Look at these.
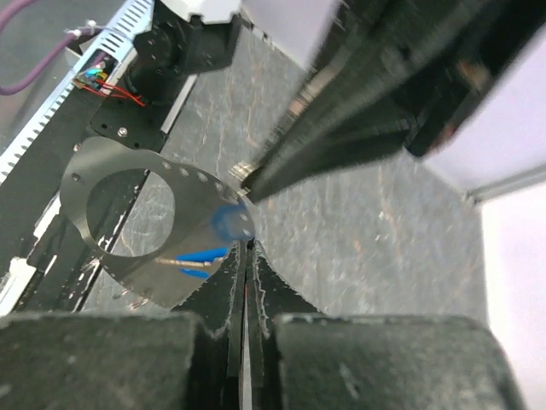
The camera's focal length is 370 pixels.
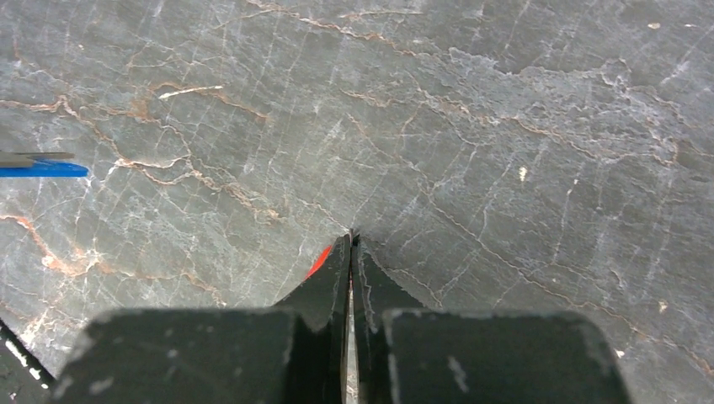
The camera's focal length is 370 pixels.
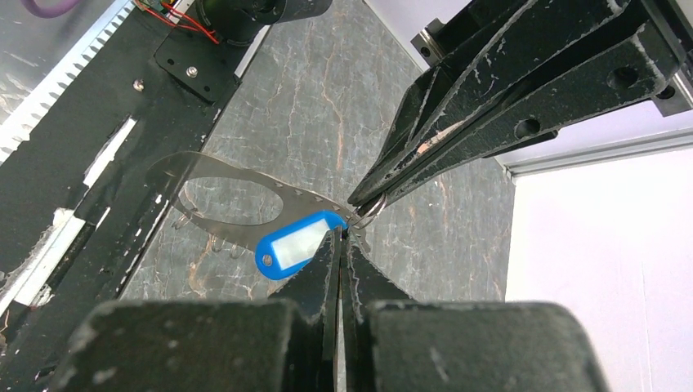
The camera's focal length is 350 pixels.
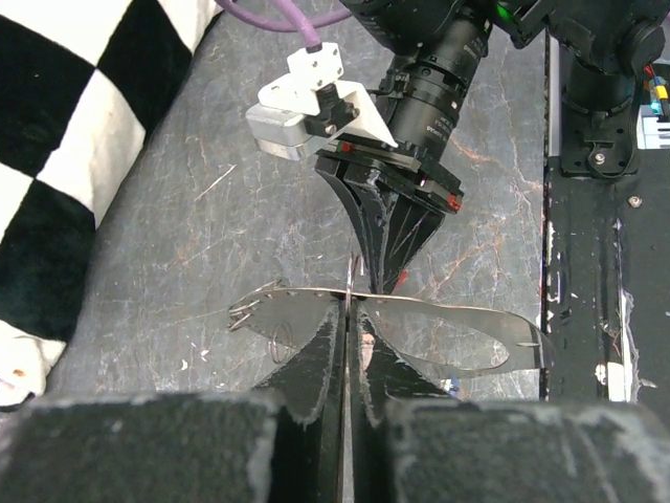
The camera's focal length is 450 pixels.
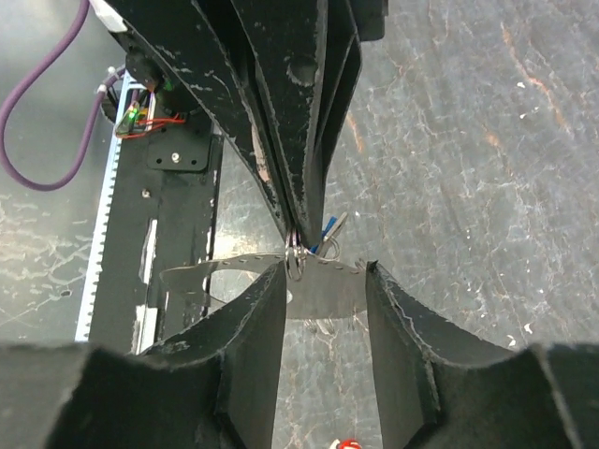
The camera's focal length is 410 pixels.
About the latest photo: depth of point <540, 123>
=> 49.5 cm
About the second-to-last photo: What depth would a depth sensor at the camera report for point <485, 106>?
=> 51.4 cm
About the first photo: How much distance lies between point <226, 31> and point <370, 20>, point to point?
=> 26.8 cm
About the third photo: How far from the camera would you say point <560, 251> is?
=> 77.8 cm
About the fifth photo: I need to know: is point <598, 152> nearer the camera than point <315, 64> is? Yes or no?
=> no
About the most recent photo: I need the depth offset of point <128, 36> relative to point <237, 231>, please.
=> -9.6 cm
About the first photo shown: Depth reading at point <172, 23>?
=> 33.7 cm
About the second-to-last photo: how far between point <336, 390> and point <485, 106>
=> 50.5 cm
